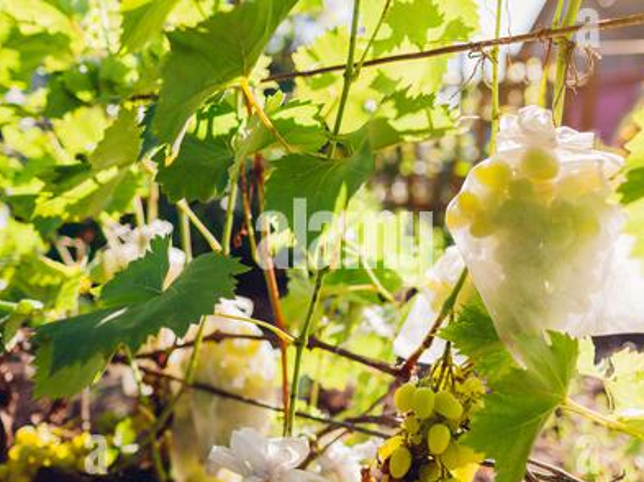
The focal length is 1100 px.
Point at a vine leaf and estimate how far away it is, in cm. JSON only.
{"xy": [130, 315], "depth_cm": 89.8}
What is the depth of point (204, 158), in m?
1.037
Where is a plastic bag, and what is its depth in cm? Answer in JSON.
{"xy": [553, 236], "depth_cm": 86.4}
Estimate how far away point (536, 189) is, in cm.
86.8
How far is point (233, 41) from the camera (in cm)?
90.3
